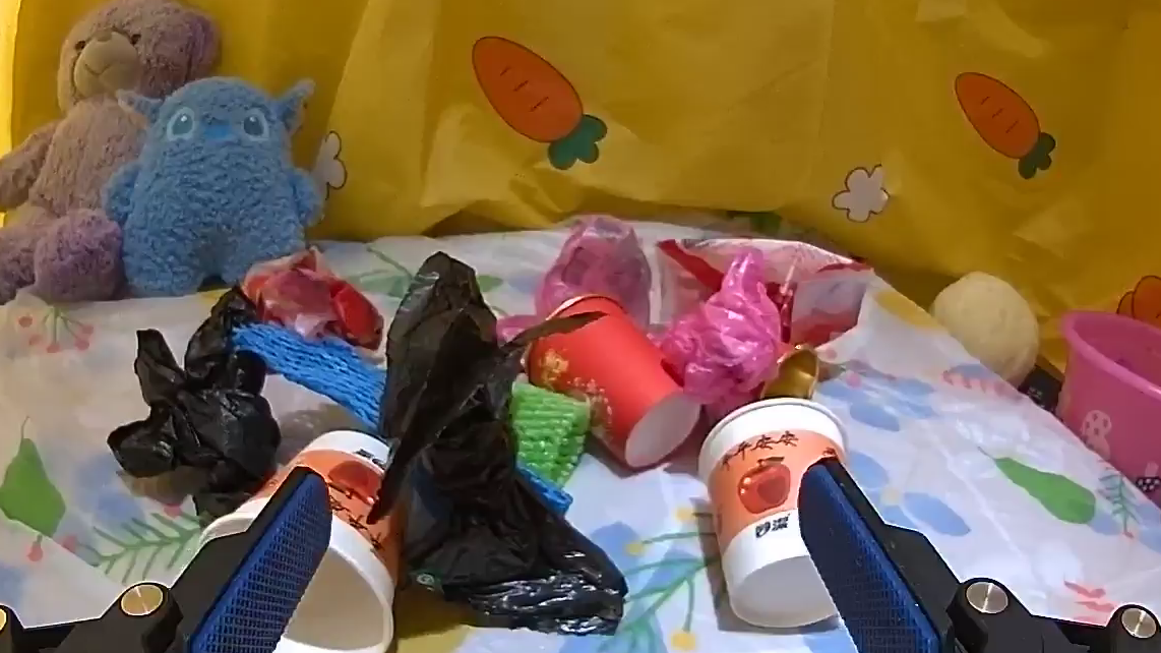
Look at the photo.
Keeping the apple cup at (756, 458) where it is, which way must the purple teddy bear at (146, 45) be moved to reach it, right or left? -> right
Does sliding the pink plastic bag at (723, 348) across to the purple teddy bear at (146, 45) bring it closer to the camera or take it farther from the camera? -> farther
Locate the pink plastic bag at (723, 348) first; is the purple teddy bear at (146, 45) on its left or right side in the image? -> left
